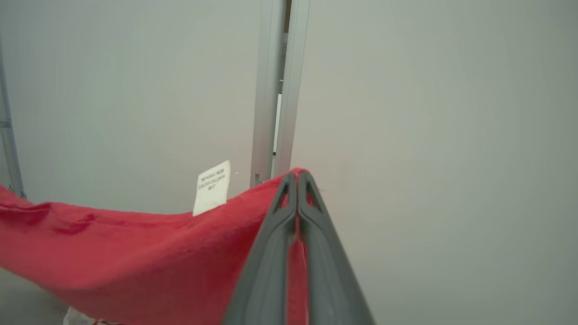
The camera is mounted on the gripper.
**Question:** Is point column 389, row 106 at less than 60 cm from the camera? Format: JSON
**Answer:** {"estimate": true}

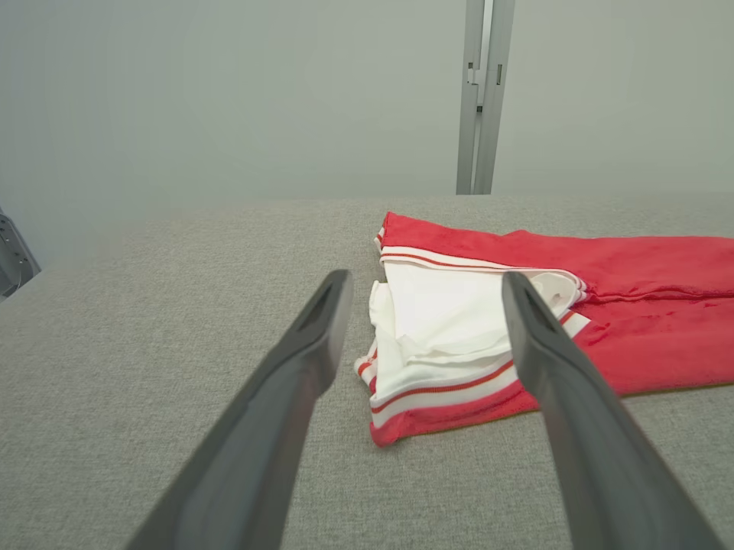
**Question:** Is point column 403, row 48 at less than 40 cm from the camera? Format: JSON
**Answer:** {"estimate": false}

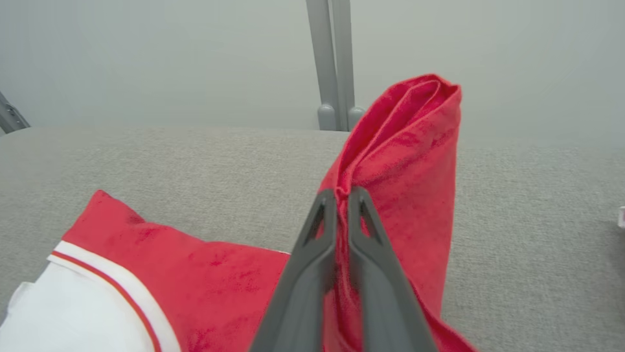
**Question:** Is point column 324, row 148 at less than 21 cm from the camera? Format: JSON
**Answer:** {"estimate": false}

